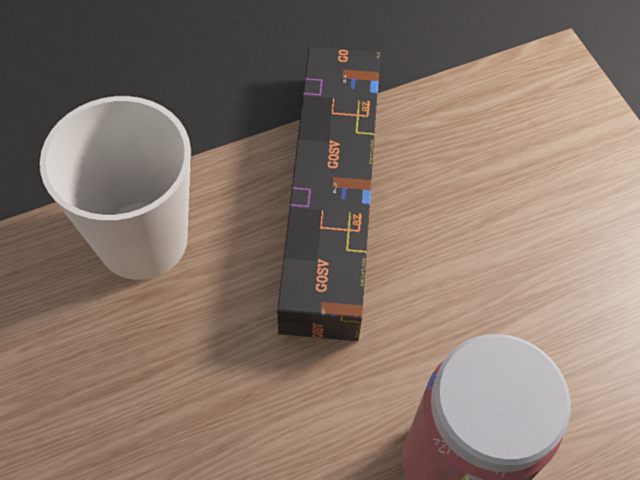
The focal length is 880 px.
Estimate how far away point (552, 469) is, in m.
0.473
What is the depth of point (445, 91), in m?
0.593
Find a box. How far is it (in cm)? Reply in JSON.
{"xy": [330, 197], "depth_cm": 51.1}
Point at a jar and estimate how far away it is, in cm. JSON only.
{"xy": [488, 414], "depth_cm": 36.8}
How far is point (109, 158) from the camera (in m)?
0.504
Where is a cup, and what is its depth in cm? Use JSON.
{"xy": [121, 178], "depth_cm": 52.0}
